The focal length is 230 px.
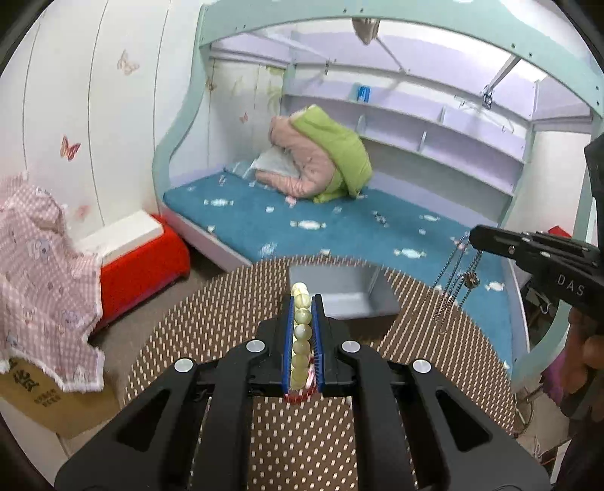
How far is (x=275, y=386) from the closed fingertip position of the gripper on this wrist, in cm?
7.1

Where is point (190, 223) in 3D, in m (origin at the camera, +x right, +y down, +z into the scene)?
(-0.563, -0.098, 1.069)

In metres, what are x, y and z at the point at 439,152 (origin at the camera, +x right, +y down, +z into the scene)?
(0.908, -0.600, 1.253)

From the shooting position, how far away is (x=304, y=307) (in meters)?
0.12

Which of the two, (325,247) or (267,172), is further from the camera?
(267,172)

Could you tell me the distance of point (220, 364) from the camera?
0.06m

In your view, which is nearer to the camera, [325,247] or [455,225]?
[325,247]

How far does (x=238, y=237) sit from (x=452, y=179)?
140.0cm

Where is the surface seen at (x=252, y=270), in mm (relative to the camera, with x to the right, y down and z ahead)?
(-87, 47, 402)

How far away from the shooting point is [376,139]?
1.41 meters

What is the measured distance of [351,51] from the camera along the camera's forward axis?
125.5 cm

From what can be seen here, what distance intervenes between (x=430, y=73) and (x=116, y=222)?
2158 mm

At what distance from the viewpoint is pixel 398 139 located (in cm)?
137.8

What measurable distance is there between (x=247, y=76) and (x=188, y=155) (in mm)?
723

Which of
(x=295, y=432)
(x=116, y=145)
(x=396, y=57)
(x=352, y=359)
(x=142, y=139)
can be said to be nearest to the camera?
(x=352, y=359)

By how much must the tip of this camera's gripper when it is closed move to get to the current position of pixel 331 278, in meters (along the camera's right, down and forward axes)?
(0.045, 0.017, 0.214)

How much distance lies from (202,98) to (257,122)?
0.55 meters

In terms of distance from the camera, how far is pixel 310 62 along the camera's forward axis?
56.91 inches

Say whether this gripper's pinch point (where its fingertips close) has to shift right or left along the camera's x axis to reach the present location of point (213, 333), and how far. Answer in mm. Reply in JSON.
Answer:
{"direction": "left", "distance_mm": 120}

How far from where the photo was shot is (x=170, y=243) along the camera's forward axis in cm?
105.4

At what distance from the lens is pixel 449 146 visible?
1.20 m

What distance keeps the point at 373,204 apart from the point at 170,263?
125.7cm

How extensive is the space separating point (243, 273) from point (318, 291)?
0.13m

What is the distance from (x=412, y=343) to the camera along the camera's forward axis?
0.30 meters

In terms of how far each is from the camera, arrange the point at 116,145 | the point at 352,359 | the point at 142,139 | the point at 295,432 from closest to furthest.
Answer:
1. the point at 352,359
2. the point at 295,432
3. the point at 116,145
4. the point at 142,139

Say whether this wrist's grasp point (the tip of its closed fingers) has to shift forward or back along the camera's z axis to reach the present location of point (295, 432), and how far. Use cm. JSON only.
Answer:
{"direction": "forward", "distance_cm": 5.8}

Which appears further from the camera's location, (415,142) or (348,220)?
(415,142)
